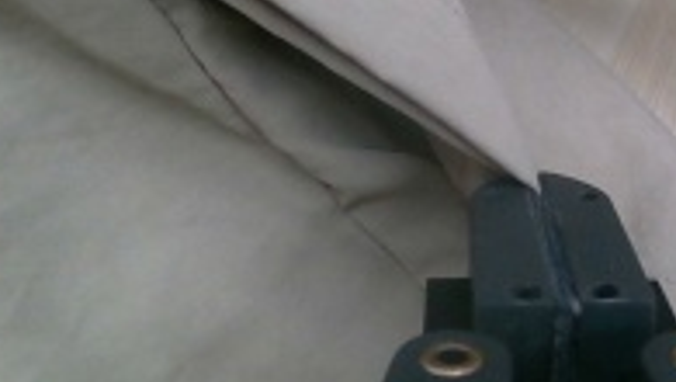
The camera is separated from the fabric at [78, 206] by 10.5 cm.
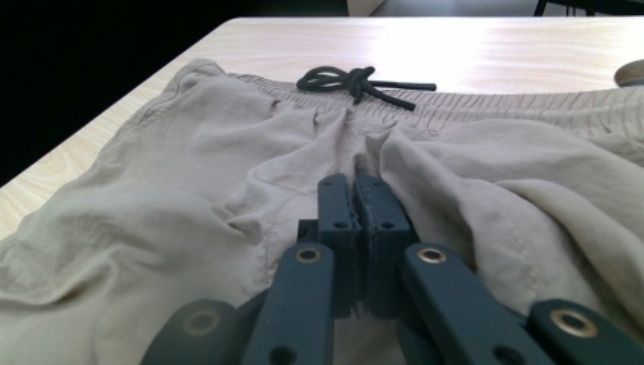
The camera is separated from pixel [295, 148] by 25.2 cm.
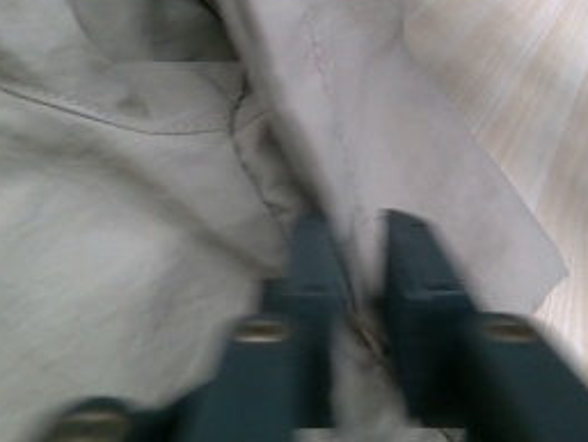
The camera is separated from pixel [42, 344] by 9.3 cm.
